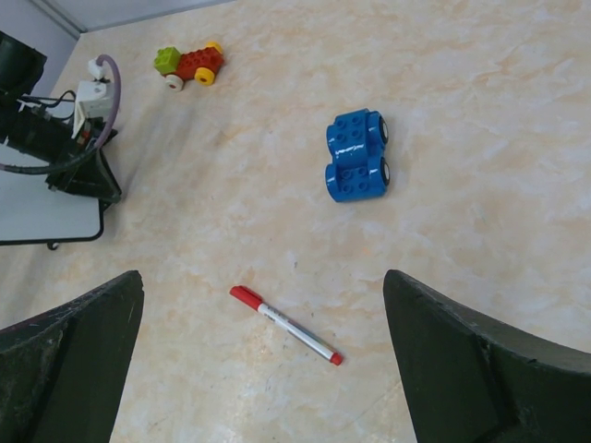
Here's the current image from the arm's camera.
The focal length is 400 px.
1. Do you know how far the fingertips are from the red cap at x=248, y=297?
(1) 27.6 cm
(2) 60.0 cm
(3) 12.7 cm
(4) 130.4 cm
(1) 27.6 cm
2. how far is the blue toy car at x=356, y=134 off the gripper centerline, left or right?
(1) right by 8.5 cm
(2) left by 8.5 cm
(1) right by 8.5 cm
3. Approach-axis distance from fingertips to the blue toy car at x=356, y=134, please.
(1) 35.8 cm
(2) 15.8 cm
(3) 23.8 cm
(4) 10.5 cm
(3) 23.8 cm
